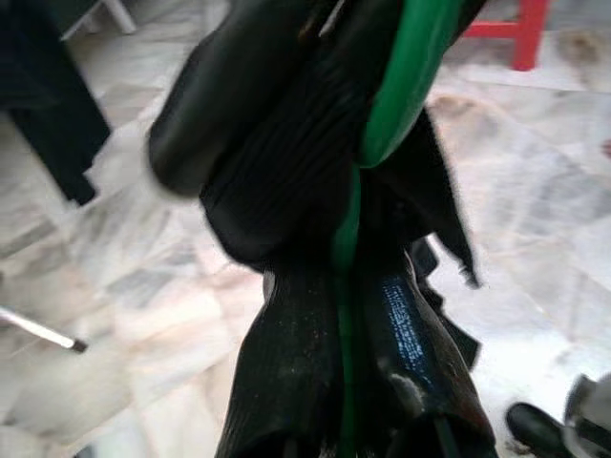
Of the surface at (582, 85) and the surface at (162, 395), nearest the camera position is the surface at (162, 395).
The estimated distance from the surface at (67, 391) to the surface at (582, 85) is 150.9 cm.
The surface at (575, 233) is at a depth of 84.3 cm.
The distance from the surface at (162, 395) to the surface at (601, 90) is 133.0 cm.
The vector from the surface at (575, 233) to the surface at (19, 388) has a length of 132.6 cm.
